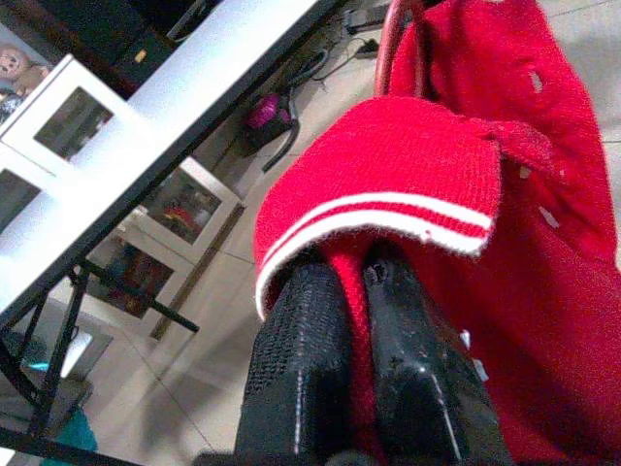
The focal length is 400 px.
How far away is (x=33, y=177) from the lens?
1197 millimetres

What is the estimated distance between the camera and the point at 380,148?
77 millimetres

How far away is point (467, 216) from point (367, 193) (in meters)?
0.017

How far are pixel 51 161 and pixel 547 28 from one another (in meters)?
1.409

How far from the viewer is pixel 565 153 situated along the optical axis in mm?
173

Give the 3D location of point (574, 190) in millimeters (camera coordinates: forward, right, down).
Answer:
(178, 119, -19)

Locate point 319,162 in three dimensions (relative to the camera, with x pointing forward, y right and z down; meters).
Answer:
(0.082, 0.001, -0.015)

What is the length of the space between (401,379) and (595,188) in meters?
0.166

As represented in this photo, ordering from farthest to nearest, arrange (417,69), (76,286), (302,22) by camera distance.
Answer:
(76,286) → (302,22) → (417,69)

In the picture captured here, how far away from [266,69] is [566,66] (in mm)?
387

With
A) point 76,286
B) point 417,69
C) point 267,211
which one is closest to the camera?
point 267,211

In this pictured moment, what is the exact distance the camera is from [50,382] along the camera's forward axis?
0.836 metres

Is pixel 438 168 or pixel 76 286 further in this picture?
pixel 76 286

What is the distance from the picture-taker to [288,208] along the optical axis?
79 millimetres

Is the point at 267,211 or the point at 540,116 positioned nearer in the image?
the point at 267,211

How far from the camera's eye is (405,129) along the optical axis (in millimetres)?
82

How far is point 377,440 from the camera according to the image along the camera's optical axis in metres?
0.061

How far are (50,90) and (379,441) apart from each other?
4.893 feet

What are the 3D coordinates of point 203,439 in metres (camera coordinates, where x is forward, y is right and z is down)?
(1.067, -0.298, 0.561)

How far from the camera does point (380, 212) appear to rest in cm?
6.5

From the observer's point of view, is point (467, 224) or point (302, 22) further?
point (302, 22)

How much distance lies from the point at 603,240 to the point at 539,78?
0.260 feet

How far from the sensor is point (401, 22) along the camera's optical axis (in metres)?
0.155
